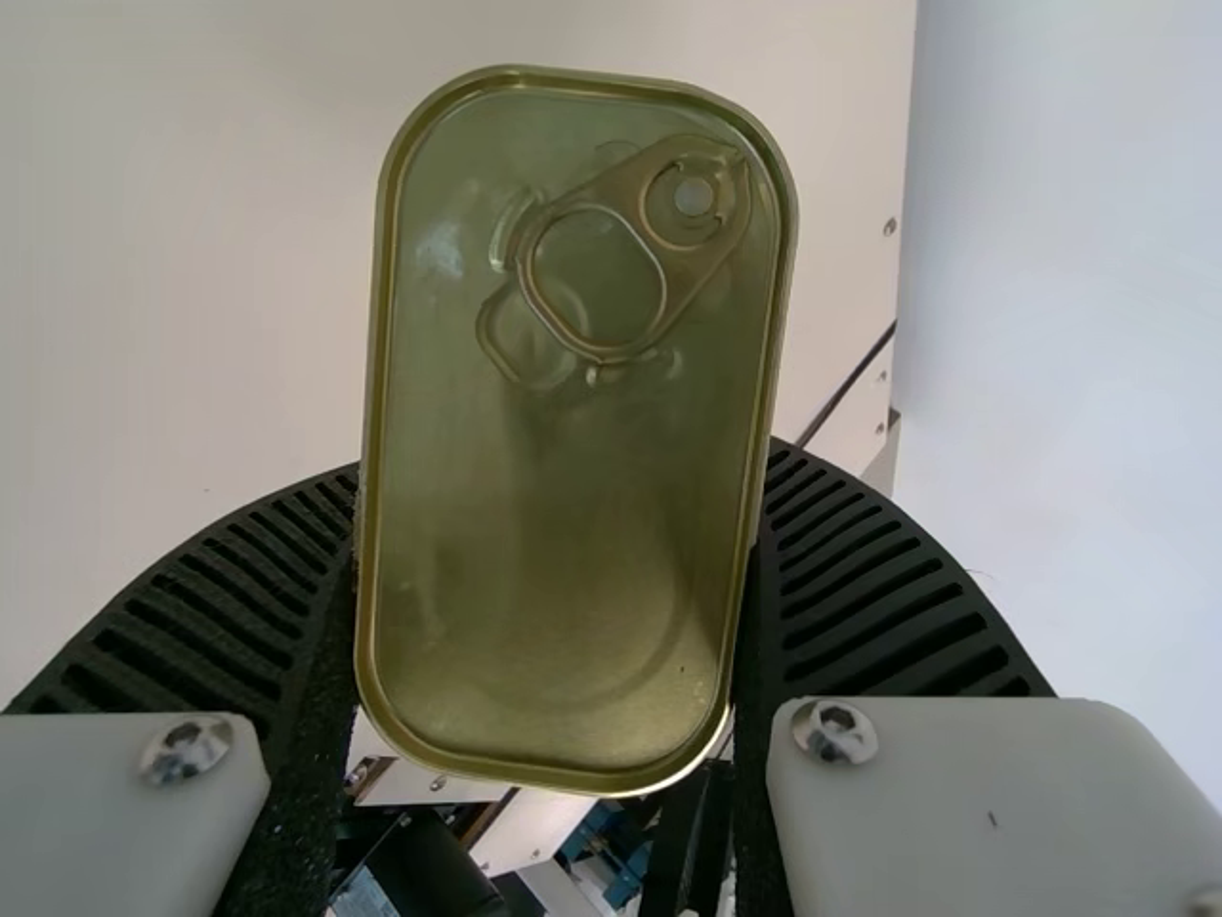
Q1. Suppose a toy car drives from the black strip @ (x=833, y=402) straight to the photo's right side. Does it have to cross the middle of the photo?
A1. No.

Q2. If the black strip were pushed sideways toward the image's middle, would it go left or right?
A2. Left.

